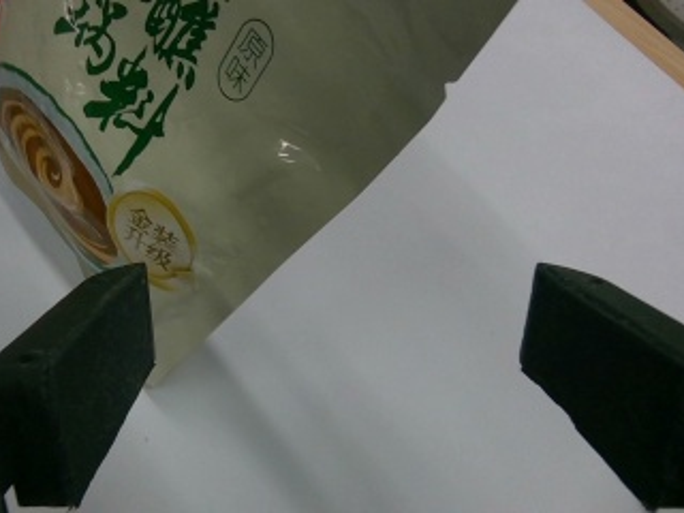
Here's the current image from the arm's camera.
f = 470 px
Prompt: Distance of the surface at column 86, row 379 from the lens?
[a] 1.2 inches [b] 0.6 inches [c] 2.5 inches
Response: c

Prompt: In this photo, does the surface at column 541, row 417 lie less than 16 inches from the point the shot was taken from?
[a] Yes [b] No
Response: a

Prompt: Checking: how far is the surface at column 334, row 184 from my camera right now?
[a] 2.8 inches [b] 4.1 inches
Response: b

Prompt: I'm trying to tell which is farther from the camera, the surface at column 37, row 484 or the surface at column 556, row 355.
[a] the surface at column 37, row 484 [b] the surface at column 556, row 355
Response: b

